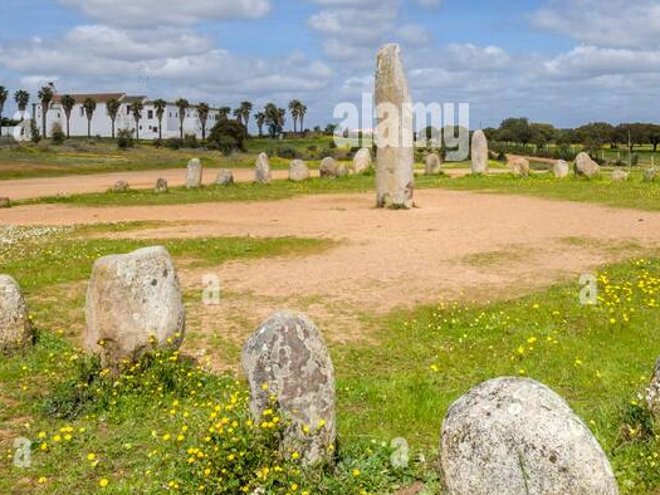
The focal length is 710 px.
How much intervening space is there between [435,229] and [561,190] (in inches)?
587

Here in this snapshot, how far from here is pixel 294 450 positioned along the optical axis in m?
7.63

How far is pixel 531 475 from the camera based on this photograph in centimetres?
537

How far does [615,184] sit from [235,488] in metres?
35.1

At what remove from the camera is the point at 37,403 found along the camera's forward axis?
10021 mm

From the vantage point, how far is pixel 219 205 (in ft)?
112

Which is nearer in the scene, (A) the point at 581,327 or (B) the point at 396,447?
(B) the point at 396,447

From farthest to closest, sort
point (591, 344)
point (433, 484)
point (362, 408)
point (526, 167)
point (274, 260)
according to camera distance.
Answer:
point (526, 167), point (274, 260), point (591, 344), point (362, 408), point (433, 484)

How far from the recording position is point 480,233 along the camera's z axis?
75.6 ft

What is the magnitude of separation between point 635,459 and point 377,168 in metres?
23.0

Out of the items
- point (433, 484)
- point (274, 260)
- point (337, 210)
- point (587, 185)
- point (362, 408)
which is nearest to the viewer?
point (433, 484)

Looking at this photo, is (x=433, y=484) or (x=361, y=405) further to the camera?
(x=361, y=405)

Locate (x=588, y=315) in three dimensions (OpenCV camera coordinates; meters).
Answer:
(4.85, 1.26, 12.86)

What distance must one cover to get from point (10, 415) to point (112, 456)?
2046 mm

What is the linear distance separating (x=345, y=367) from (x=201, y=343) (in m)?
2.73

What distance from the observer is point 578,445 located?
5.33 m

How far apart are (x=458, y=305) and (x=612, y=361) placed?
3725mm

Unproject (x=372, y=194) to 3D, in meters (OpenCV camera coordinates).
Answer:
(2.44, -2.94, 37.75)

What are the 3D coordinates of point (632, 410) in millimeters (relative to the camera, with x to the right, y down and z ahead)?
(3793, 2011, 8646)

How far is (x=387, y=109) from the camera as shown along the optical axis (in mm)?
30073

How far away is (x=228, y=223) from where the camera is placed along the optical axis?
2726 cm

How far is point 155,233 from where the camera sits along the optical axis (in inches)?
963

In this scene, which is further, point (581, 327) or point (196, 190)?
point (196, 190)
